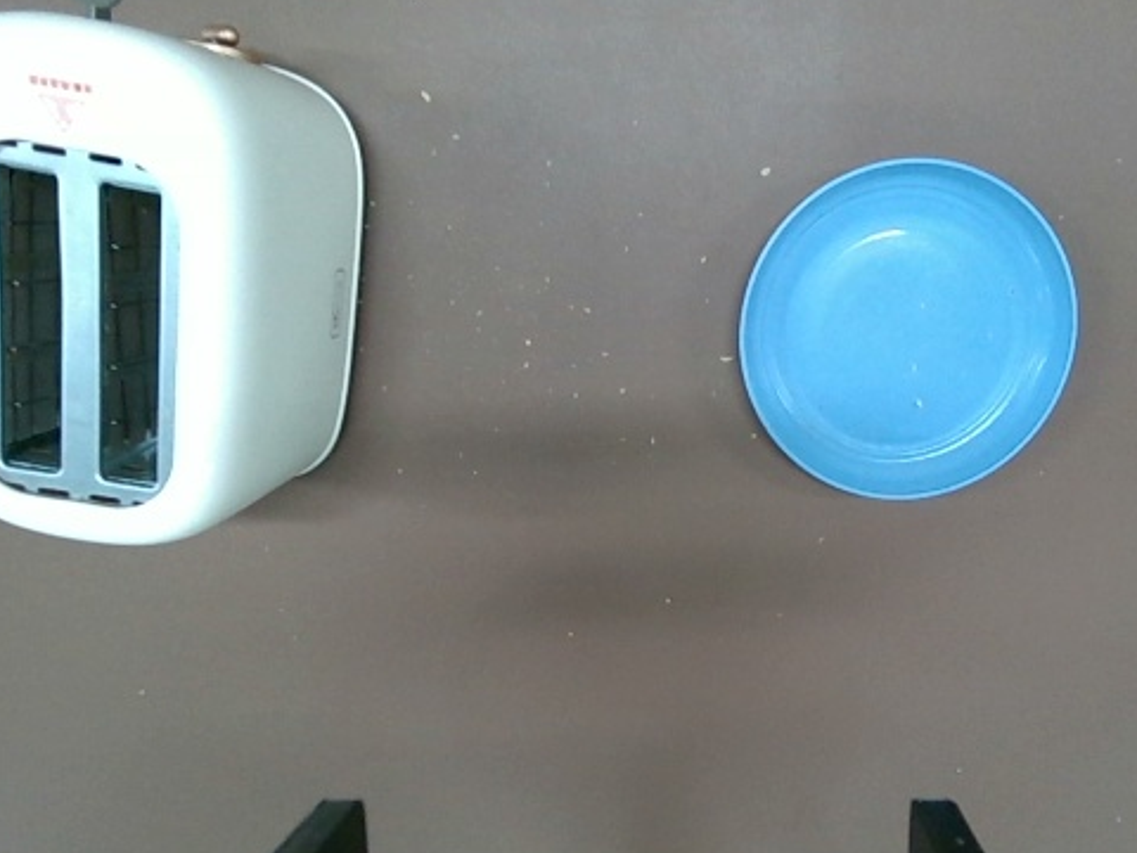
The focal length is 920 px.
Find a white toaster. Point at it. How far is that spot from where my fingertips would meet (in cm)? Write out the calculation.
Where the fingertips would meet: pixel (641, 819), depth ≈ 16.4 cm
White toaster: pixel (152, 195), depth ≈ 40.8 cm
Ahead = object depth - fingertip depth = 40.8 - 16.4 = 24.4 cm
Right of the fingertips ≈ -23.5 cm
Down from the fingertips ≈ -18.6 cm
Distance = √(ahead² + right² + down²) = √(24.4² + (-23.5)² + (-18.6)²) = 38.6 cm
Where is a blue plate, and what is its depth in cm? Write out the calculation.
Location: (910, 302)
Opposite edges: (909, 159), (909, 496)
Size in pixels = 496 - 159 = 337 px
True size ≈ 19.8 cm
Distance = focal length × true size / size in pixels = 920 × 19.8 / 337 = 54.1 cm
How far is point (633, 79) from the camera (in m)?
0.515
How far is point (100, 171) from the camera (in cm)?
37.2
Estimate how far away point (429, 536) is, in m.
0.585
